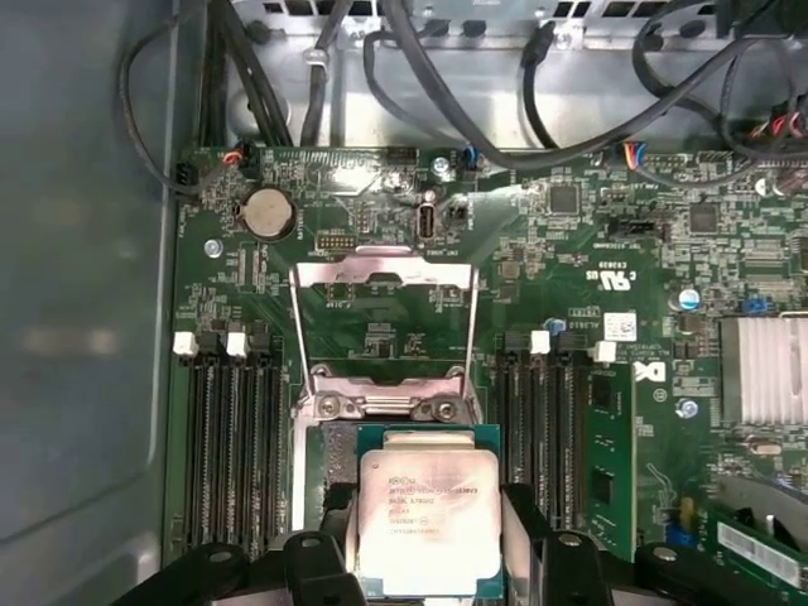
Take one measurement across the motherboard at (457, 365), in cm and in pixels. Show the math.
Real size ≈ 23.8 cm
Edge pixels: (174, 352), (799, 381)
Size in the image = √((799 - 174)² + (381 - 352)²) = 626 px
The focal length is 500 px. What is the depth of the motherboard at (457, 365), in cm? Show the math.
Depth = focal length · real size / size in the image = 500 · 23.8 / 626 = 19.0 cm
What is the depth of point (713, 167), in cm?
20.9
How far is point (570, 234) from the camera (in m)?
0.207
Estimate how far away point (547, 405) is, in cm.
19.9
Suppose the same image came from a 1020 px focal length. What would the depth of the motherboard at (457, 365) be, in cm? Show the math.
Depth = focal length · real size / size in the image = 1020 · 23.8 / 626 = 38.8 cm
